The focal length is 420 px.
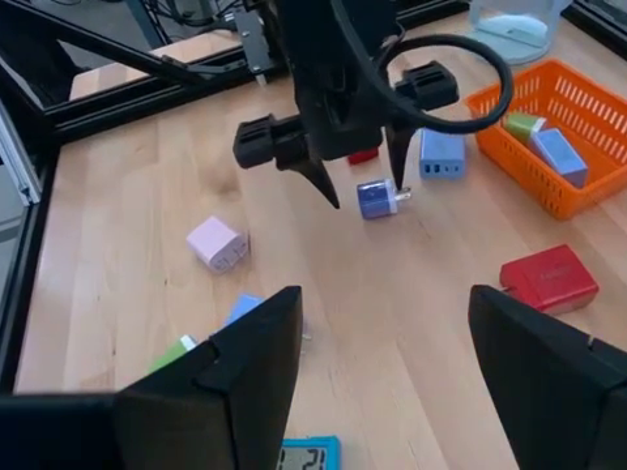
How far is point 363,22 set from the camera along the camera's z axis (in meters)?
0.225

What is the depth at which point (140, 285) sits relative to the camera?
1.431 feet

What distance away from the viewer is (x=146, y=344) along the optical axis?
392mm

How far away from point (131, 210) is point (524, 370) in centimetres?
49.8

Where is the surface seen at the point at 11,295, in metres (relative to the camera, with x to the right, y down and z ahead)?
(-0.309, 0.062, 0.461)

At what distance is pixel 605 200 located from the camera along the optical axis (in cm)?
36.6

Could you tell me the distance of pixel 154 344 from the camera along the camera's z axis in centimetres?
39.1

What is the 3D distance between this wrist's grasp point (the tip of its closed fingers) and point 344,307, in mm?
263

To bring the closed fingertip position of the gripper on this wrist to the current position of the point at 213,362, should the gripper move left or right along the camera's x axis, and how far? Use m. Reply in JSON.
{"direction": "left", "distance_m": 0.036}

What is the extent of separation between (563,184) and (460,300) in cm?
12.5

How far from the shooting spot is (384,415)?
1.005ft

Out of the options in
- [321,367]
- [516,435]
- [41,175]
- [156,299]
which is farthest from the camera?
[41,175]

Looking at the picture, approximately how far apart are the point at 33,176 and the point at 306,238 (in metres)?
0.375

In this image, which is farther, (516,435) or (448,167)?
(448,167)

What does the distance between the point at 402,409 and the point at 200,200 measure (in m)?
0.313

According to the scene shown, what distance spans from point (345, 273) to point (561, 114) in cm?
28.6

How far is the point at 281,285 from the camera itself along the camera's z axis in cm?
39.6

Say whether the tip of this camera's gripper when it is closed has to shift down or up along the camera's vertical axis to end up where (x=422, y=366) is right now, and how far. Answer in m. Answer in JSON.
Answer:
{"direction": "down", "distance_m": 0.083}

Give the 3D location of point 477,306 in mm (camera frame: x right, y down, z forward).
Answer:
(39, 17, 97)

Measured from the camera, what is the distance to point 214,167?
0.519 meters

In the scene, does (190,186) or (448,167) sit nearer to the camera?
(448,167)

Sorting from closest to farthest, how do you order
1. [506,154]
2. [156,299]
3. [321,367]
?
1. [321,367]
2. [506,154]
3. [156,299]

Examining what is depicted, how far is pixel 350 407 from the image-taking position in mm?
316

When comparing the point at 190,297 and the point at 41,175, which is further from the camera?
the point at 41,175

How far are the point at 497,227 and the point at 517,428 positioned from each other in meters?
0.328

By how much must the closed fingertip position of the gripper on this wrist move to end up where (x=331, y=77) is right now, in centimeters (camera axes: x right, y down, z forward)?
(-0.9, -11.8, 16.0)

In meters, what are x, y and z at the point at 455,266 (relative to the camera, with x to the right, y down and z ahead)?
(0.125, 0.028, 0.364)
